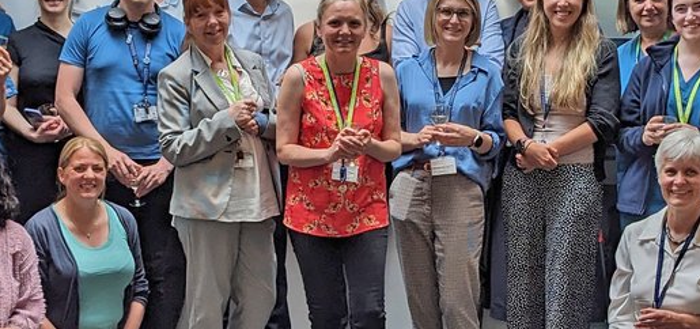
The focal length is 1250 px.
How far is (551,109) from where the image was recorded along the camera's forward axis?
4241 mm

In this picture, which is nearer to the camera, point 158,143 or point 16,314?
point 16,314

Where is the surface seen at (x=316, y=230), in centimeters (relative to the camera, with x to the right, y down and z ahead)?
(-11, 21, 388)

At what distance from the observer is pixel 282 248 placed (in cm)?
484

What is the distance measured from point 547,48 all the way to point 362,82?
0.75m

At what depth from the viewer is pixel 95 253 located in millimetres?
4066

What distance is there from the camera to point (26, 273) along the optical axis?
12.5 ft

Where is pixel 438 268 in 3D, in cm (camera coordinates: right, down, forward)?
(30, 35, 424)

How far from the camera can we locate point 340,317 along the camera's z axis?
394 centimetres

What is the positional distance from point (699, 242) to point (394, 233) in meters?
1.16

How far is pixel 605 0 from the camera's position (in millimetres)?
5189

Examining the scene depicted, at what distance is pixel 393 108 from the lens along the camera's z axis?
4.00 metres

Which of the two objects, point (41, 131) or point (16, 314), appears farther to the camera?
point (41, 131)

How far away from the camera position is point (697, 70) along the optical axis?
13.8 ft

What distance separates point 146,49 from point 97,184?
698 millimetres

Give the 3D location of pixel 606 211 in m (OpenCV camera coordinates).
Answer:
(0.99, 0.18, 4.85)

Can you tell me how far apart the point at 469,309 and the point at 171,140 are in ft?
3.78

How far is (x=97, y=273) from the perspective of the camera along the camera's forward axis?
13.3 ft

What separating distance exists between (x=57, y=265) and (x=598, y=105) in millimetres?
1870

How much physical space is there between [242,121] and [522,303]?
120 cm
